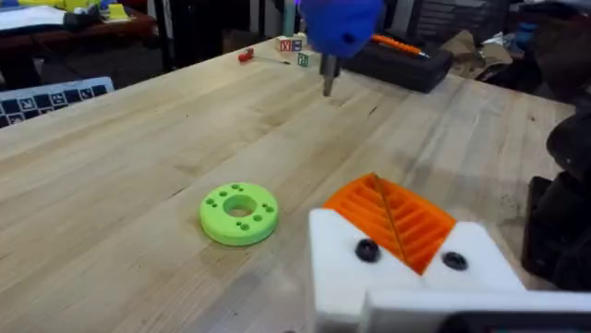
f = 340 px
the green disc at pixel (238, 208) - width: 0.085 m
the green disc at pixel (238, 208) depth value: 0.403 m
